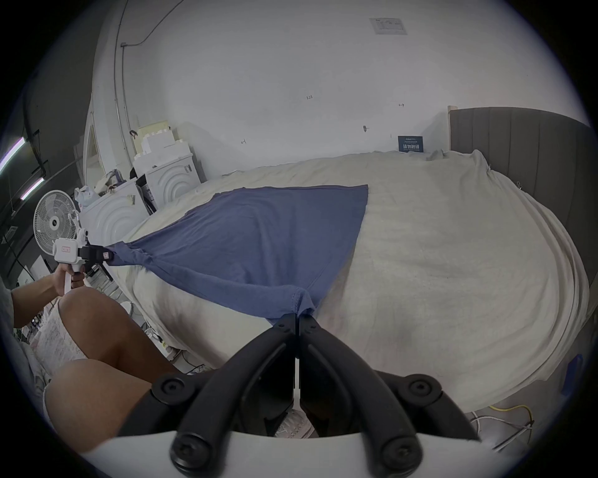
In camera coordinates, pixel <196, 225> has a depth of 49.8 centimetres.
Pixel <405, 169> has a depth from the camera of 55.4 centimetres.
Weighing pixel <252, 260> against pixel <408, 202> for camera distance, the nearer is pixel <252, 260>.
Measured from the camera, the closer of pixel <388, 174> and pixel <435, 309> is pixel <435, 309>.
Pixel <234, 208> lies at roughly 52.4 centimetres from the camera.
